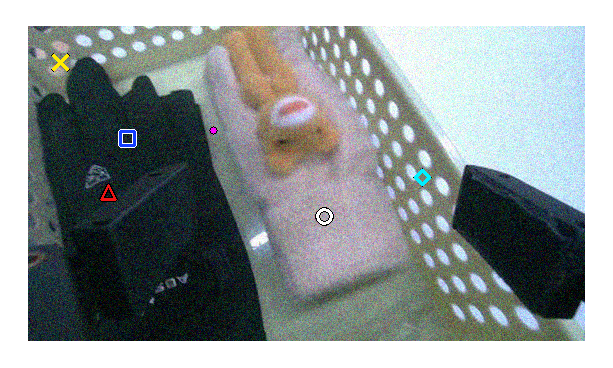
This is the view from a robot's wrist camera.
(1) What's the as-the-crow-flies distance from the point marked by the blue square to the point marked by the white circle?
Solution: 128 millimeters
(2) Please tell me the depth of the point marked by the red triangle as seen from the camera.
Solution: 156 millimeters
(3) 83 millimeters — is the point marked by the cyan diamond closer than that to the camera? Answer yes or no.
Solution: No
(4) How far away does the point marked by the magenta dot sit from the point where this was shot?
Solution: 207 millimeters
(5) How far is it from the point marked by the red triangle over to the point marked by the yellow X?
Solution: 118 millimeters
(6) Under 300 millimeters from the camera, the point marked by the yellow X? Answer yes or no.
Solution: Yes
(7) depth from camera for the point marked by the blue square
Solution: 172 millimeters
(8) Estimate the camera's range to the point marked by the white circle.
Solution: 151 millimeters
